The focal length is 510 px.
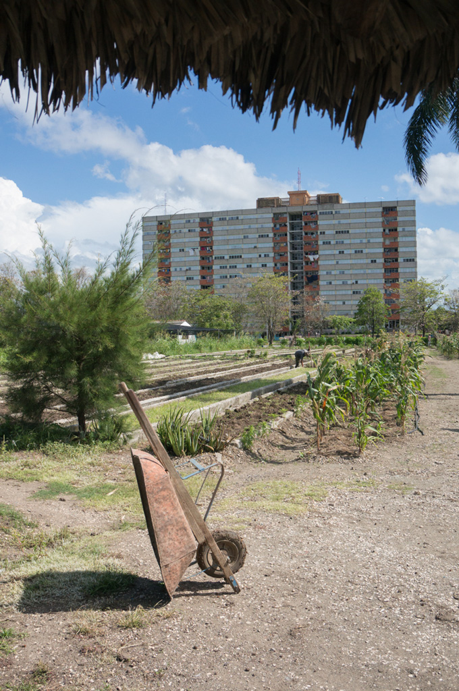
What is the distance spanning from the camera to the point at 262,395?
12383 mm

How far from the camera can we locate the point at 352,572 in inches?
139

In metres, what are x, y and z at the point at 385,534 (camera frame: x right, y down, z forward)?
(1.31, 1.58, 4.26)

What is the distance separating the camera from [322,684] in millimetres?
2361

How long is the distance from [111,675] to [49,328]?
204 inches

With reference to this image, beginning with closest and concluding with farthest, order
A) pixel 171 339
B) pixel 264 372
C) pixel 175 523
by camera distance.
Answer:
pixel 175 523, pixel 264 372, pixel 171 339

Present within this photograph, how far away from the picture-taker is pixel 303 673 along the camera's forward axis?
8.04 feet

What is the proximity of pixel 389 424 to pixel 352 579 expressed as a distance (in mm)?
5920

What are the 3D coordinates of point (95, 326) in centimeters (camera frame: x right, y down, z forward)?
(-182, -25, 693)

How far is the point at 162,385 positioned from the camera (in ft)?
45.2

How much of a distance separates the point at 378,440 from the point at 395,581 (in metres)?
4.57

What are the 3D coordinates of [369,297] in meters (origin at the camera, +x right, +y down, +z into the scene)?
(14.12, -4.87, 51.38)

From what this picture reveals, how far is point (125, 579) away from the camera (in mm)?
3391

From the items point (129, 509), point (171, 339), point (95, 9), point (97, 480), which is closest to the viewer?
point (95, 9)

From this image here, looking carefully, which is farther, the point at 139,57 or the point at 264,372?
the point at 264,372

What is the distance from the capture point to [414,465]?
6.50 metres

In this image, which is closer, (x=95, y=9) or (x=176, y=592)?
(x=95, y=9)

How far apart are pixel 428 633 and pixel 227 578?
1189 millimetres

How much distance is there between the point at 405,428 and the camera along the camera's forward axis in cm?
842

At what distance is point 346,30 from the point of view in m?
2.13

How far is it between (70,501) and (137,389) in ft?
8.65

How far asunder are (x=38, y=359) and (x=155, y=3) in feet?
17.6

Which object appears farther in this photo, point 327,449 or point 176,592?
point 327,449
